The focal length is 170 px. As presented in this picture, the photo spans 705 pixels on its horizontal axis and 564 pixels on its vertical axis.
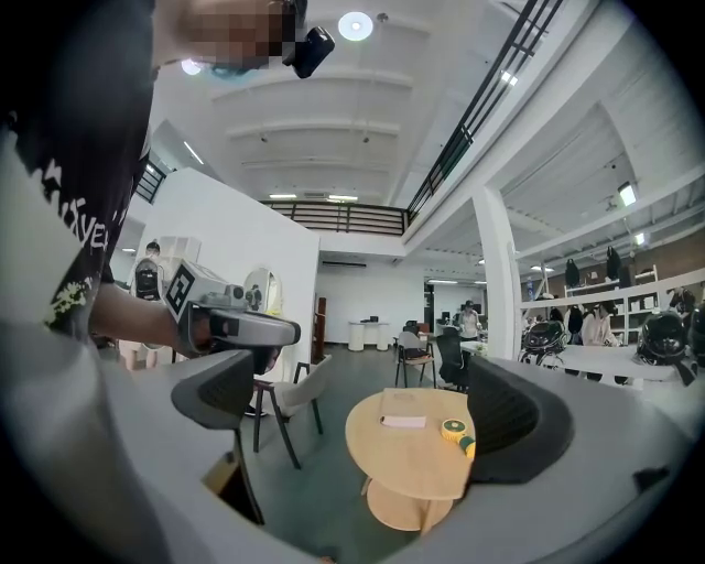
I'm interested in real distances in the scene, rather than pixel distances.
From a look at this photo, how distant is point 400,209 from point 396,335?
3.441m

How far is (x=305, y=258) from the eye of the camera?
2147mm

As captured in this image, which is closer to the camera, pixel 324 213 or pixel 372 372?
pixel 372 372

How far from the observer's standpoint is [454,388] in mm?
2055

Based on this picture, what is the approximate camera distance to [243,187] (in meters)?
5.890

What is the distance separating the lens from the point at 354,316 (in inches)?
184.58

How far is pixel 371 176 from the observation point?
5.834 metres

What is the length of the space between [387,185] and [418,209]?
2979 millimetres

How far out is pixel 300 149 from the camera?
4742mm

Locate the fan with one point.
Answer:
(454, 431)

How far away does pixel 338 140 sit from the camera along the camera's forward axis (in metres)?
4.384

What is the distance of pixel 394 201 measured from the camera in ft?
18.382

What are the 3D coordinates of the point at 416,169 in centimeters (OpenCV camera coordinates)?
(218.7, -369.8, 485.4)

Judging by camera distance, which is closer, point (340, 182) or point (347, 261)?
point (347, 261)

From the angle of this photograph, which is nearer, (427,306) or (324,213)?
(324,213)

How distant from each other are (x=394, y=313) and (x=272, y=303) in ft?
11.734

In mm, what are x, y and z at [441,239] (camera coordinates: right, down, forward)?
(1867, -825, 3224)

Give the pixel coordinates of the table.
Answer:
(402, 464)

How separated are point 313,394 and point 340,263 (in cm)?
396.5
